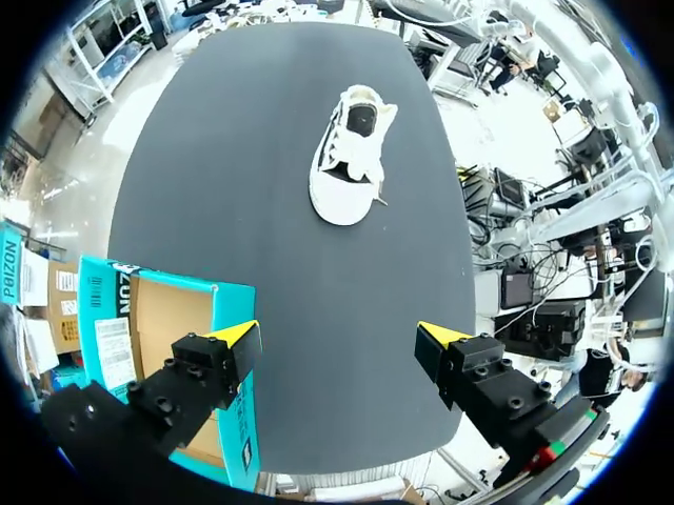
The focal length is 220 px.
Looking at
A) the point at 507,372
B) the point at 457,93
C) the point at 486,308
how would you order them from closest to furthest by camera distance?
the point at 507,372 → the point at 486,308 → the point at 457,93

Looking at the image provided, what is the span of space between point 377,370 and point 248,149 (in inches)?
16.20

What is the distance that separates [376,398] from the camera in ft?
0.944

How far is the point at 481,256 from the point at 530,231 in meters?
0.327

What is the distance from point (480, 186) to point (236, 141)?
46.73 inches

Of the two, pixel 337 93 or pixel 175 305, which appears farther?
pixel 337 93

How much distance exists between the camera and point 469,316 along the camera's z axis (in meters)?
0.331

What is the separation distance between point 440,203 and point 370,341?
259mm

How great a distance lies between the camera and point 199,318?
0.269m

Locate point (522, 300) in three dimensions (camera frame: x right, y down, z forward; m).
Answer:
(0.936, 0.270, 0.826)

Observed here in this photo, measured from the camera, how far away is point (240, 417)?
189mm

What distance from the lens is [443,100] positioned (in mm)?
1465

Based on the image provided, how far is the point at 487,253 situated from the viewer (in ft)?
3.502

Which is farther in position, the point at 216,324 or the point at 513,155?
the point at 513,155

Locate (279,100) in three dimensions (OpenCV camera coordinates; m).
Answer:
(-0.116, -0.287, 0.354)

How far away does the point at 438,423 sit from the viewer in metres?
0.289

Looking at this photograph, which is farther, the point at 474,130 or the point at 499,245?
the point at 474,130

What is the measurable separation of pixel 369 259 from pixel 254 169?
0.229 m

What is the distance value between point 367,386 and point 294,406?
0.116 m

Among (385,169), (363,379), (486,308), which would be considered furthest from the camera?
(486,308)

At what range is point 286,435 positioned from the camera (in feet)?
0.842

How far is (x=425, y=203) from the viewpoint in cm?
35.4

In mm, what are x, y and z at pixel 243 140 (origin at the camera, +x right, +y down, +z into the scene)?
(-166, -187, 330)
